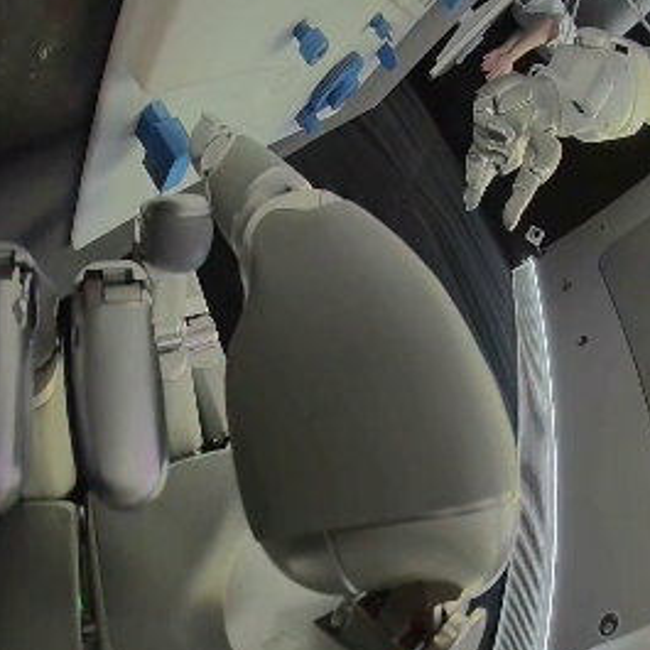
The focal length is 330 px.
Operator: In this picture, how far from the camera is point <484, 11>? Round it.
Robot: About 1.3 metres from the camera.
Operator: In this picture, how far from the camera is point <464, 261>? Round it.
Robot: About 2.1 metres from the camera.
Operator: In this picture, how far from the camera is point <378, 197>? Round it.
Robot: About 1.4 metres from the camera.
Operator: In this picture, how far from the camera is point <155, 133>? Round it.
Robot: About 0.1 metres from the camera.
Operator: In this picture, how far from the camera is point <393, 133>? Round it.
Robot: About 1.8 metres from the camera.
